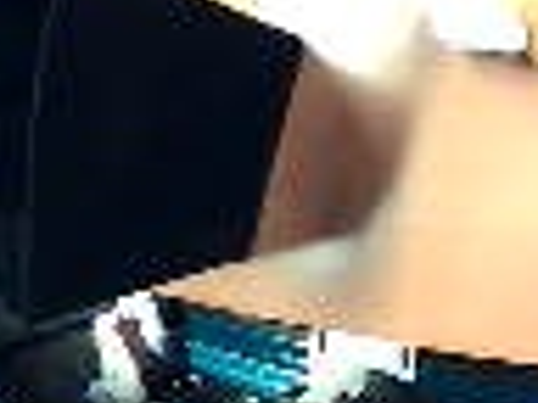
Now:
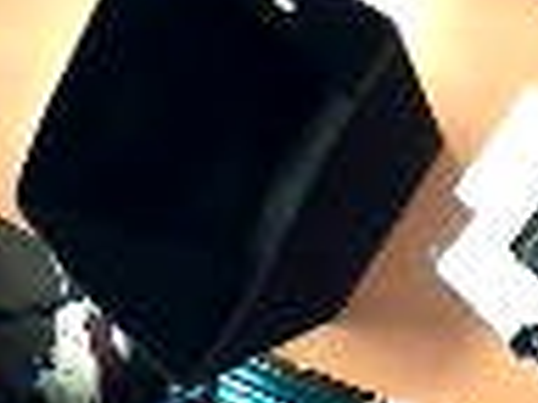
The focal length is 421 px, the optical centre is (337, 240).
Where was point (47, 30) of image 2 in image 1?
out of view
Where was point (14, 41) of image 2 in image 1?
out of view
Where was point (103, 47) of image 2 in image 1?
out of view
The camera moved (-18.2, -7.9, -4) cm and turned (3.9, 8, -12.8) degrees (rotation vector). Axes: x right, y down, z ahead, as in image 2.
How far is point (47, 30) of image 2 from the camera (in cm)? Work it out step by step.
Match in image 1: out of view, so can't triangulate
Depth ≈ 79.4 cm
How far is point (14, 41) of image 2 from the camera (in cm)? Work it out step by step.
Match in image 1: out of view, so can't triangulate
Depth ≈ 84.8 cm
